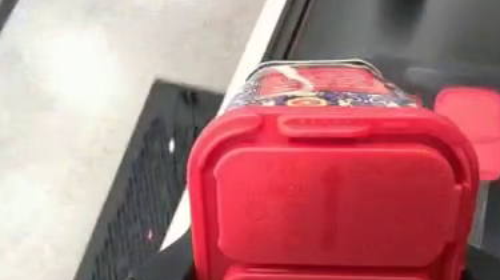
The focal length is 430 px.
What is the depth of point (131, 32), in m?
1.538
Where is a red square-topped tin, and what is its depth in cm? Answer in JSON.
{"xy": [332, 263], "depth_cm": 7.2}
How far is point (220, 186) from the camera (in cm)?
6.9
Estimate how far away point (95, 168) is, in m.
1.378
